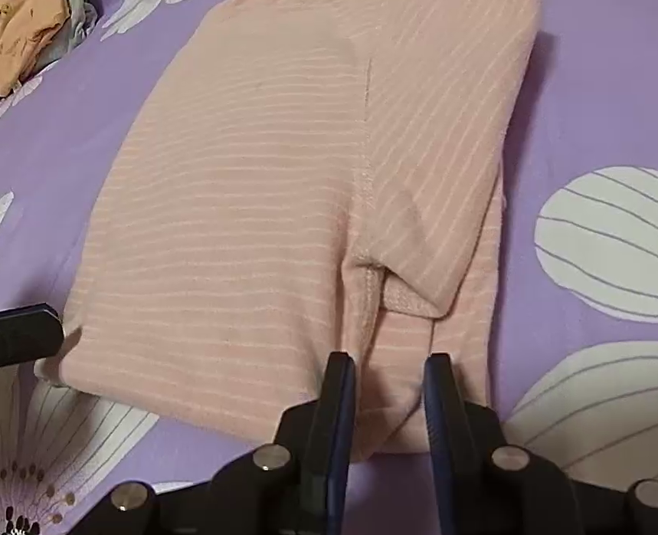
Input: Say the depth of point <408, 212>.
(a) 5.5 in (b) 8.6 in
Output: (a)
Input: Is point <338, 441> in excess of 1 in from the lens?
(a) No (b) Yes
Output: (b)
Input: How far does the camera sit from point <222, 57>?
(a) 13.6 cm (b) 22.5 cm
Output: (b)
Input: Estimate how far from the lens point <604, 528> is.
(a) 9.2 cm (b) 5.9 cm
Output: (b)
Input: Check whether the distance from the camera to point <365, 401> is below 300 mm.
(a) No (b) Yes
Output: (b)
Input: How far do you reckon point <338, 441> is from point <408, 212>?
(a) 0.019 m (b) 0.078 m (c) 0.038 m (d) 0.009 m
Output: (b)
